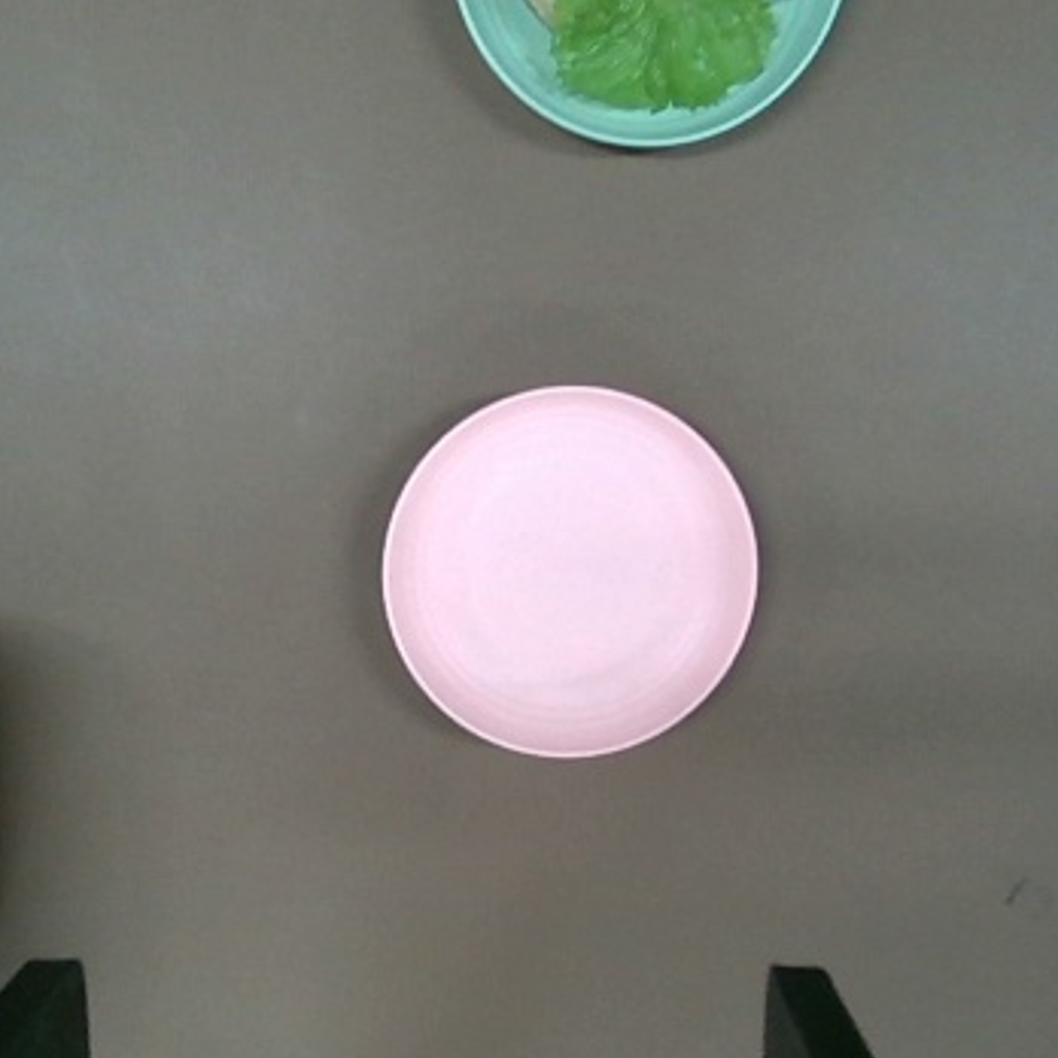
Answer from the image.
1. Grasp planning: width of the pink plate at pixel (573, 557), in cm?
19.9 centimeters.
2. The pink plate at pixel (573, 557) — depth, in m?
0.645 meters.
